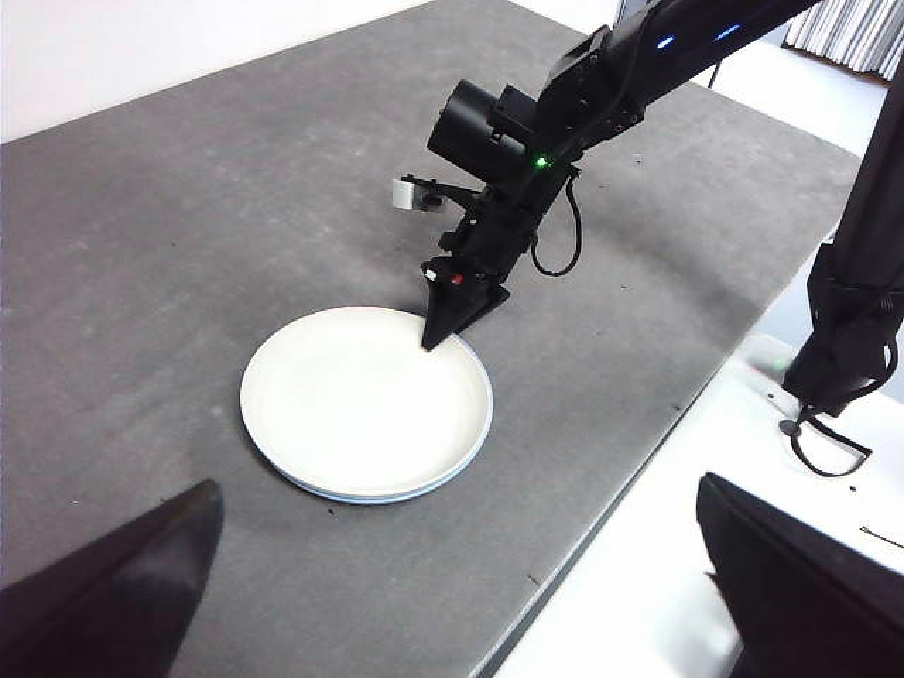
Input: Could you tell me how far to the left or right the white plate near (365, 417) is from the fingers? A rough figure will do.
Output: 84 millimetres to the left.
Input: From the tips of the fingers, how far forward along the approach axis is the white plate? A rough figure will do.
Output: Around 378 millimetres.
